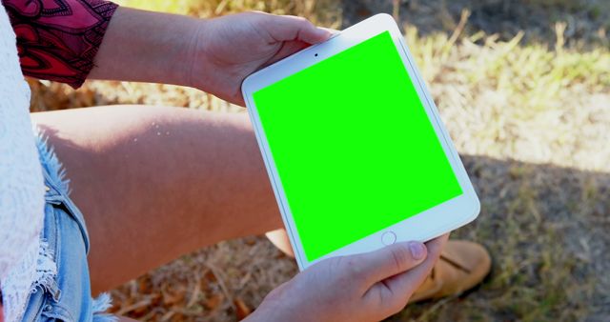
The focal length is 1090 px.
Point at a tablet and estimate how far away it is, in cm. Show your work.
Location: (356, 146)
Edge pixels: (305, 49), (406, 239)
Size in pixels = sqrt((406 - 305)^2 + (239 - 49)^2) = 215 px
True size: about 16.5 cm
Distance = focal length * true size / size in pixels = 1090 * 16.5 / 215 = 83.7 cm
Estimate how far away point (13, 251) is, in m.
0.67
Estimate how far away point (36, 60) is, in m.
0.85
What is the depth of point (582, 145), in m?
1.23
